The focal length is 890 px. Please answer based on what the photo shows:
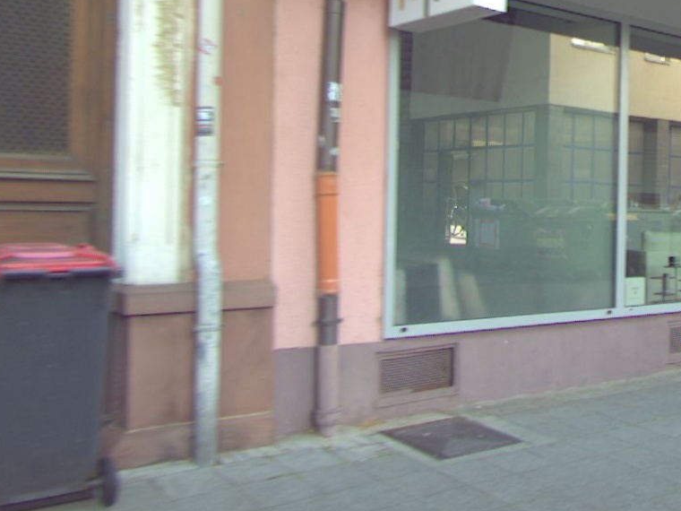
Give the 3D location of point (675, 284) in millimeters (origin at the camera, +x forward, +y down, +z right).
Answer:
(7399, 256, 2904)

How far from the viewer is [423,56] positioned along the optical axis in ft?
19.6

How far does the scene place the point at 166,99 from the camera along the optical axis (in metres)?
4.62

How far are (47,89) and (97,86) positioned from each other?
22 cm

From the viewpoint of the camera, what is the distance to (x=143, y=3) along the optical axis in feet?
14.9

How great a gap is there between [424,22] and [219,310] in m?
1.97

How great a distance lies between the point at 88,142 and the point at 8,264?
1118 millimetres

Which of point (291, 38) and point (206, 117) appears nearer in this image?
point (206, 117)

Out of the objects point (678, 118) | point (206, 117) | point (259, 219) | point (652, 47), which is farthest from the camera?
point (678, 118)

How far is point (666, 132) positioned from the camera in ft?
38.0

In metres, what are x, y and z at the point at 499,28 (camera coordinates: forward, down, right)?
(6.22, -1.57, 1.13)

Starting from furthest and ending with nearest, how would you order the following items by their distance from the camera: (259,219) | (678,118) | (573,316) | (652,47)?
(678,118) → (652,47) → (573,316) → (259,219)

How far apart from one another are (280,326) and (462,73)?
2236 mm

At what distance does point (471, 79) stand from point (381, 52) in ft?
3.62

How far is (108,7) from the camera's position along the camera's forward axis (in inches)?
184

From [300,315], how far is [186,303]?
0.69 m

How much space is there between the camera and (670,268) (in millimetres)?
7418

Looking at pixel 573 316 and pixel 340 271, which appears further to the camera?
pixel 573 316

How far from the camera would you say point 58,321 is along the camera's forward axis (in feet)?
12.7

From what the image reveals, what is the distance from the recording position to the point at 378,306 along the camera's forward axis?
17.4 ft

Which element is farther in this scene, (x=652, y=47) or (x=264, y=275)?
(x=652, y=47)

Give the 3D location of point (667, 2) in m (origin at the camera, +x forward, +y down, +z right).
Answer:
(5.96, -1.73, 2.31)

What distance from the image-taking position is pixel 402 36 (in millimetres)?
5787
